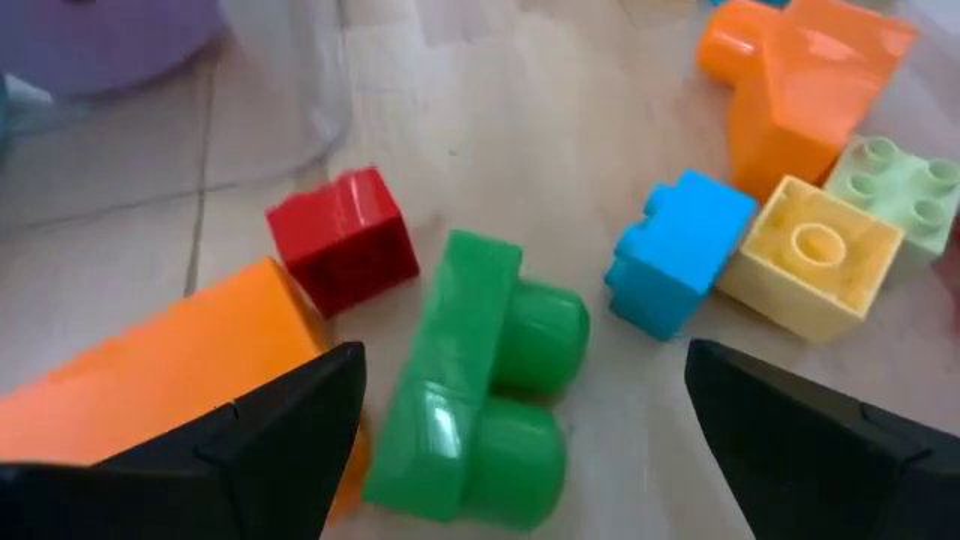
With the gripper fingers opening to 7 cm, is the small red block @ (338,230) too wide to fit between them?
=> no
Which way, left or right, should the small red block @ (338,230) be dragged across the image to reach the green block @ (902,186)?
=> right
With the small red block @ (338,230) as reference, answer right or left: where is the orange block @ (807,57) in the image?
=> right
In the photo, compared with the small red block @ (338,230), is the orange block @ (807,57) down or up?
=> up
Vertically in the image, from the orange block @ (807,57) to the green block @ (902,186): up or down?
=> down
